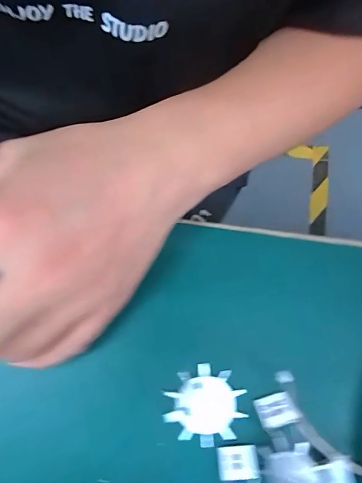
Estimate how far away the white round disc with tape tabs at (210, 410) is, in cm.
20.8
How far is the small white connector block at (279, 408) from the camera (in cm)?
20.5
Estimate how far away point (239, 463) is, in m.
0.197
